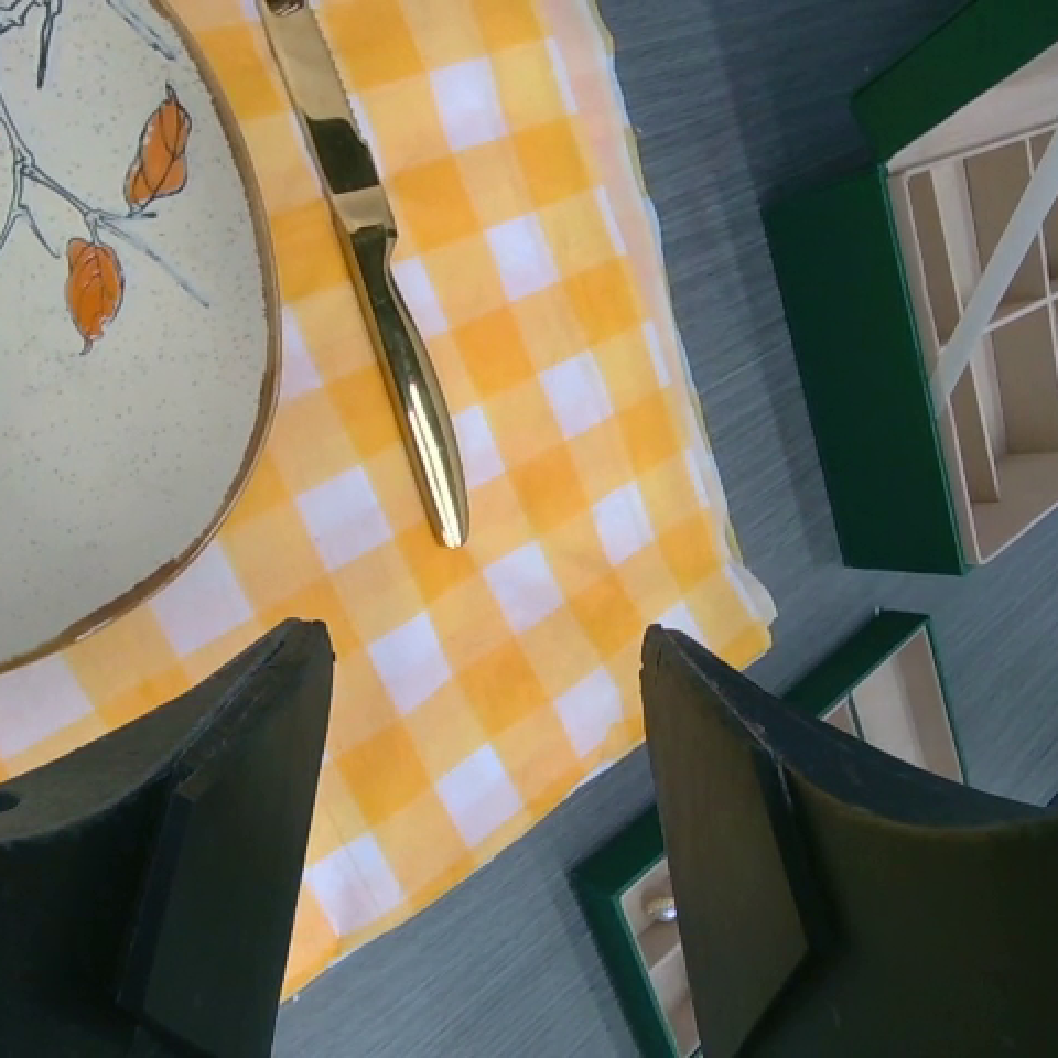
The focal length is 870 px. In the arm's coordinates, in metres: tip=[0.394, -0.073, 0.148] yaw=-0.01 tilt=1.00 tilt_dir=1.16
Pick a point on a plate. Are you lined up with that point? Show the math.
Plate: pixel (38, 303)
Spot straight below the gripper: (269, 598)
Error right in the image ≈ -0.063 m
Error up in the image ≈ 0.077 m
Image right, in the arm's axes = (cos(yaw), sin(yaw)) = (cos(-0.01), sin(-0.01)) = (1.000, -0.010)
Image up, in the arm's axes = (-sin(yaw), cos(yaw)) = (0.010, 1.000)
Move = error right × image right + error up × image up = -0.063 × (1.000, -0.010) + 0.077 × (0.010, 1.000) = (-0.062, 0.078) m
Target = tip + move = (0.394, -0.073) + (-0.062, 0.078) = (0.332, 0.005) m
Distance to move = √((-0.062)² + 0.078²) = 0.100 m
Lined up (within 0.02 m)? 0.100 ≥ 0.02, so no
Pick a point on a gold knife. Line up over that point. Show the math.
Gold knife: pixel (364, 225)
Spot straight below the gripper: (269, 598)
Error right in the image ≈ 0.028 m
Error up in the image ≈ 0.115 m
Image right, in the arm's axes = (cos(yaw), sin(yaw)) = (cos(-0.01), sin(-0.01)) = (1.000, -0.010)
Image up, in the arm's axes = (-sin(yaw), cos(yaw)) = (0.010, 1.000)
Move = error right × image right + error up × image up = 0.028 × (1.000, -0.010) + 0.115 × (0.010, 1.000) = (0.029, 0.115) m
Target = tip + move = (0.394, -0.073) + (0.029, 0.115) = (0.423, 0.042) m
Distance to move = √(0.029² + 0.115²) = 0.119 m
Lined up before moving (within 0.02 m)? 0.119 ≥ 0.02, so no
